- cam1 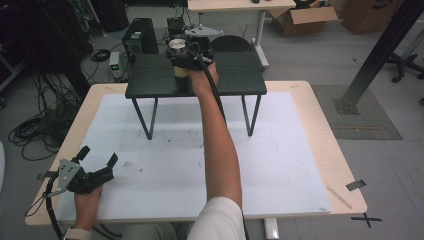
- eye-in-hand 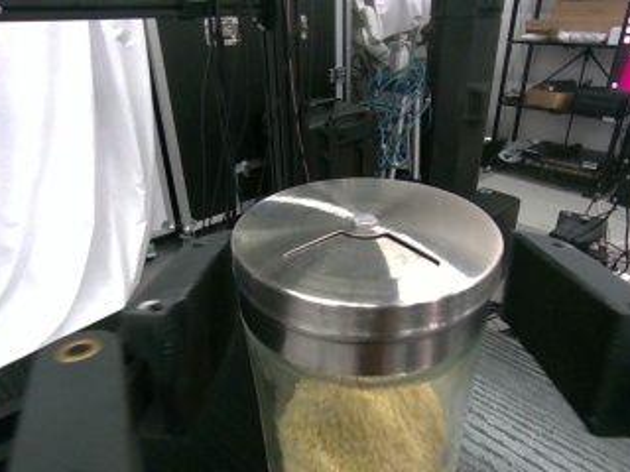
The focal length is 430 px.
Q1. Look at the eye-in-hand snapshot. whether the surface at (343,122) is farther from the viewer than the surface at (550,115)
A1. no

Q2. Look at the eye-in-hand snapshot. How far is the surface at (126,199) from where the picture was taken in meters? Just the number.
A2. 1.60

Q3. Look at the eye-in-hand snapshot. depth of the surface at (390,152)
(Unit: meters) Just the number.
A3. 2.16

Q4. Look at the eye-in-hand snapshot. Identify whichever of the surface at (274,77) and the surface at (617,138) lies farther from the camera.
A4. surface at (617,138)

